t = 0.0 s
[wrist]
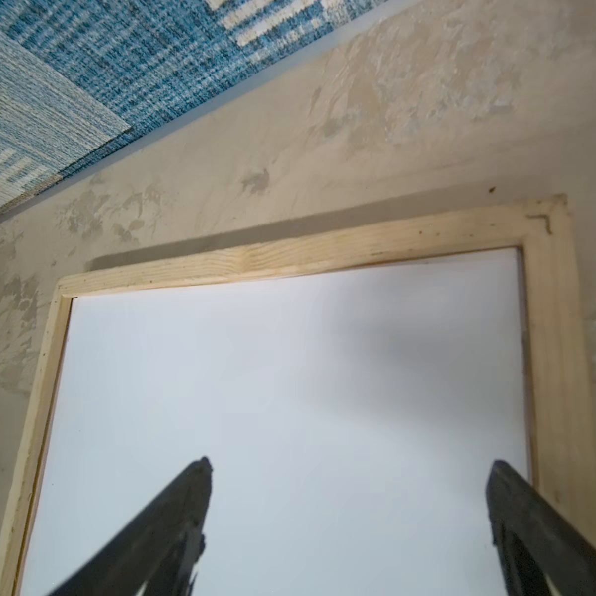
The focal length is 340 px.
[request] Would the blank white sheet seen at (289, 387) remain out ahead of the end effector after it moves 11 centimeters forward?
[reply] No.
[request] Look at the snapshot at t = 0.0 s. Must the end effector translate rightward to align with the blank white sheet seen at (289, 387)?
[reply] No.
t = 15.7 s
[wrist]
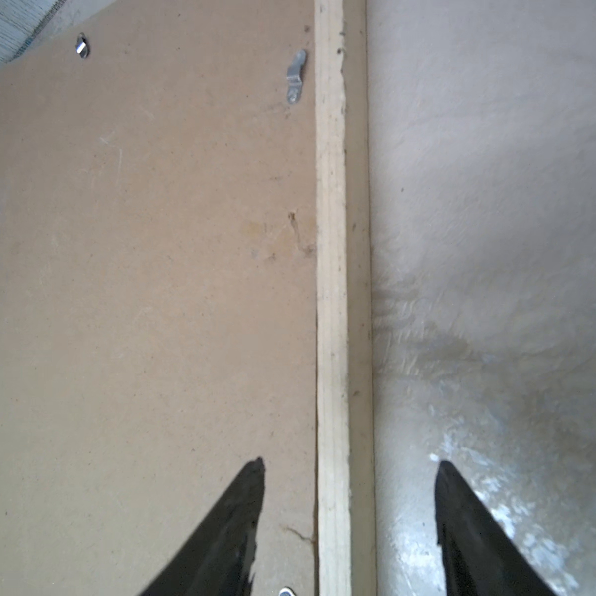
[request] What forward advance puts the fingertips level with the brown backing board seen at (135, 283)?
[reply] 12.3 centimeters from the fingertips.
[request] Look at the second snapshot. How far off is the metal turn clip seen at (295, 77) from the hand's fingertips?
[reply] About 16.4 centimeters straight-line.
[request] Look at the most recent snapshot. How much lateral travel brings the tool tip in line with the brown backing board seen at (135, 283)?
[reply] Roughly 12.6 centimeters left.
